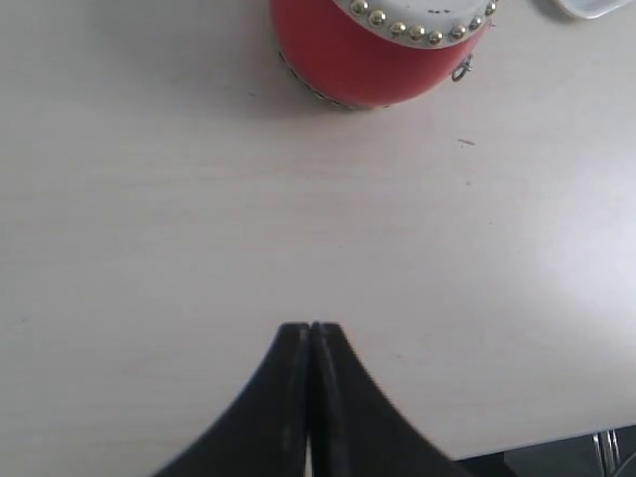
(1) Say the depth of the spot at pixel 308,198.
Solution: The depth of the spot at pixel 308,198 is 0.36 metres.
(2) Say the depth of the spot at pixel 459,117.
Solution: The depth of the spot at pixel 459,117 is 0.40 metres.
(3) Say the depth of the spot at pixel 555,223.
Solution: The depth of the spot at pixel 555,223 is 0.41 metres.
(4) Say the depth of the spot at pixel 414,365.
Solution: The depth of the spot at pixel 414,365 is 0.36 metres.
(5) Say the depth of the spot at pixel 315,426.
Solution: The depth of the spot at pixel 315,426 is 0.10 metres.
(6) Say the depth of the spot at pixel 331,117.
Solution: The depth of the spot at pixel 331,117 is 0.37 metres.
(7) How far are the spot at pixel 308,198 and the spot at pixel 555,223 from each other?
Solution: A string stretched from the spot at pixel 308,198 to the spot at pixel 555,223 would measure 0.19 metres.
